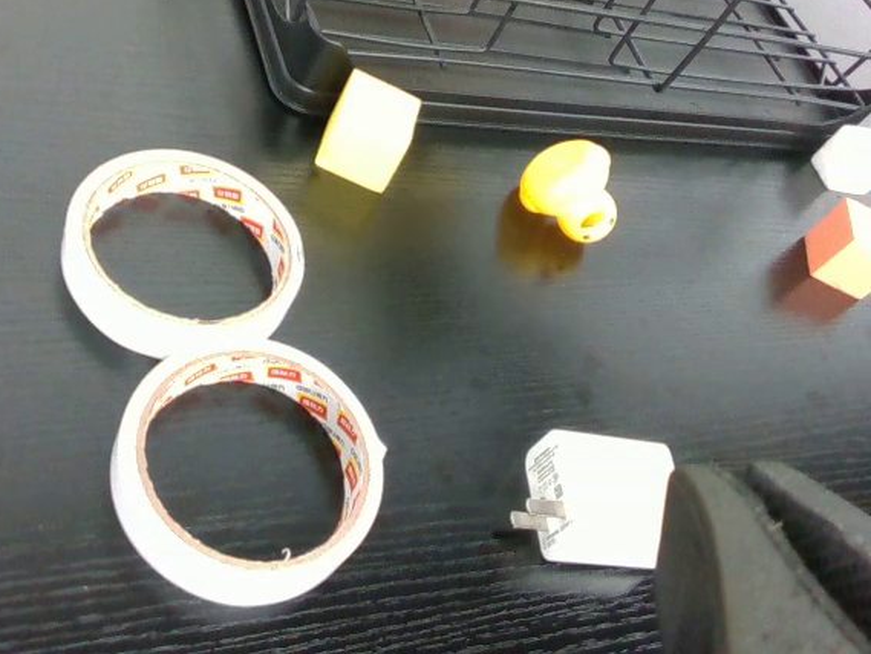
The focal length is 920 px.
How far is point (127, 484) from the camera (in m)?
0.31
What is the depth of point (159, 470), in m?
0.34
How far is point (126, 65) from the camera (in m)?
0.46
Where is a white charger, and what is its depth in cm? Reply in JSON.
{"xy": [599, 498], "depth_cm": 36.1}
